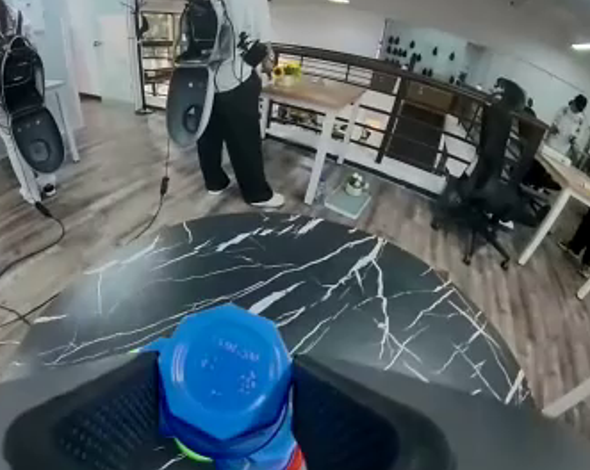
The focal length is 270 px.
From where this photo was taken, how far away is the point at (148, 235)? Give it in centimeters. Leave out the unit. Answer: 45.7
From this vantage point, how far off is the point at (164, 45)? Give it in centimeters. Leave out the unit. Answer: 273.1
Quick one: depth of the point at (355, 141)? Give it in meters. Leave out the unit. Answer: 2.597
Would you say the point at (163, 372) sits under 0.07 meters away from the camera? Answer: no
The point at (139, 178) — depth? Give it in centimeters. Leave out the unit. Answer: 183.2
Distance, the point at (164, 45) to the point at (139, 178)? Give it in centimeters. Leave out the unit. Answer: 226.6
